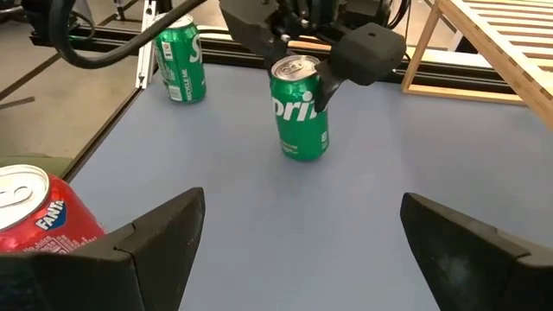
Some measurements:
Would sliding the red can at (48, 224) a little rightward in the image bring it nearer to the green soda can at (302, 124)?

yes

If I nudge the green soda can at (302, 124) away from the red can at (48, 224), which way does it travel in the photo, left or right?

right

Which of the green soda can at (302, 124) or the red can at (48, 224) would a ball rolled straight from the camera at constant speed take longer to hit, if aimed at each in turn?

the green soda can

